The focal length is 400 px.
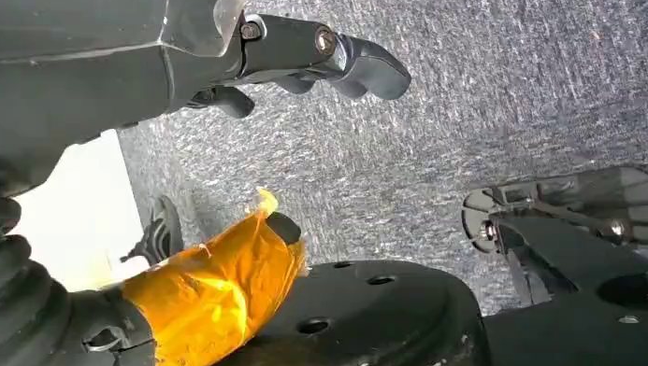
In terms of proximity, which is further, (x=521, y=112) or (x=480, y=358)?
(x=521, y=112)

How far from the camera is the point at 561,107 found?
15.93 inches

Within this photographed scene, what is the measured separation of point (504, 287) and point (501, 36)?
0.916ft

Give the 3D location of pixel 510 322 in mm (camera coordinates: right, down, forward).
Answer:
(67, 51, 147)

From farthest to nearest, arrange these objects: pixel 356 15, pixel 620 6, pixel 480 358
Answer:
pixel 356 15 → pixel 620 6 → pixel 480 358

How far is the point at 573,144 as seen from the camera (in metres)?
0.404

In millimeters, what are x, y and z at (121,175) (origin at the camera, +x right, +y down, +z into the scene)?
(-553, -19, 1062)

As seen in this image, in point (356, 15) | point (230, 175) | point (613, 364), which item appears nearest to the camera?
point (613, 364)

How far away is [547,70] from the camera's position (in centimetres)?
40.7

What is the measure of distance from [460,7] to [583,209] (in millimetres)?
247

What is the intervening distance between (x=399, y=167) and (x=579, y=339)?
40.5 cm

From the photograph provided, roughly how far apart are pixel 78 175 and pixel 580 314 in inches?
42.44

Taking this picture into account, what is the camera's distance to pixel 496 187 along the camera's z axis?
0.450 meters

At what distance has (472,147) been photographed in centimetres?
46.5

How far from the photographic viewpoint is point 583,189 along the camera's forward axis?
0.400 m

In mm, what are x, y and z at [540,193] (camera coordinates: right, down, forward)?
(224, 11, 424)

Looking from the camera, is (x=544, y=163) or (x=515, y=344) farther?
(x=544, y=163)

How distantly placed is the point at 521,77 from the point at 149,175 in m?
0.810

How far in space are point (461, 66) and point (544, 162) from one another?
0.448 ft

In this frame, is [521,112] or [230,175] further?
[230,175]

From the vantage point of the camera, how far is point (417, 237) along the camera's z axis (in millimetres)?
528

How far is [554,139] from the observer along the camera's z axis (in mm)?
413

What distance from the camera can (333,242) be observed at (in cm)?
61.5
